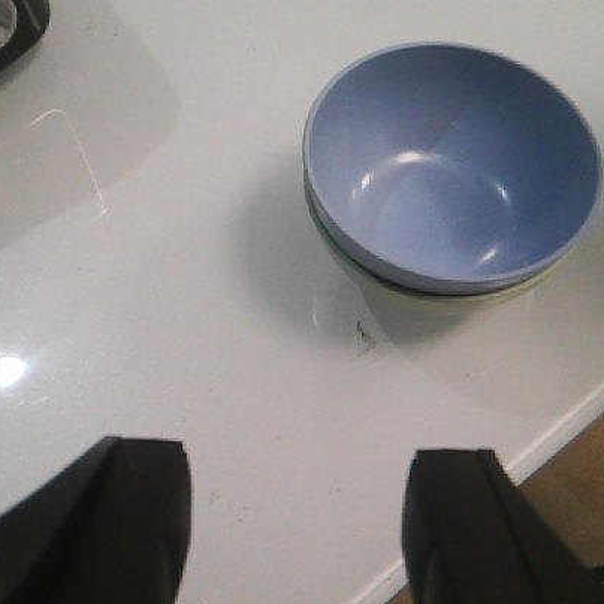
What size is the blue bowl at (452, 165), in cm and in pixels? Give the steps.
Real span ≈ 12.8 cm
Opposite edges: (305, 168), (600, 168)
Apparent span = 600 - 305 = 295 px
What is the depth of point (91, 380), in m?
0.362
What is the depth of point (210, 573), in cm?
32.2
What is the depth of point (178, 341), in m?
0.369
